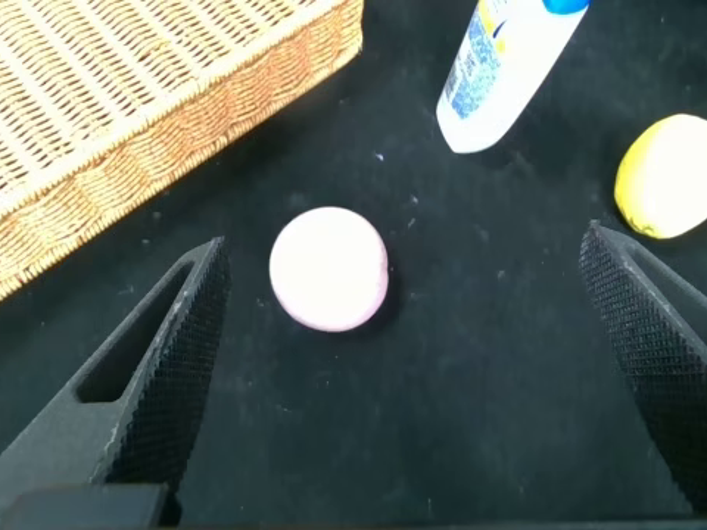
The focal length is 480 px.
1. I'm wondering how far the surface at (314, 105) is from the surface at (681, 84). In m, please. Number only.
0.284
2. How far is it from the surface at (314, 150) over to the surface at (556, 43) in m? Number only.
0.158
3. Please compare the surface at (314, 105) and the surface at (556, 43) and say which is nearer to the camera.
surface at (556, 43)
4. What depth does the camera see the surface at (681, 84) at in m? Number only.
0.357
5. Looking at this photo, is the surface at (136, 337) or the surface at (391, 118) farther from where the picture was taken?
surface at (391, 118)
6. What is the distance between the camera and the surface at (314, 150) in m? Number only.
0.315
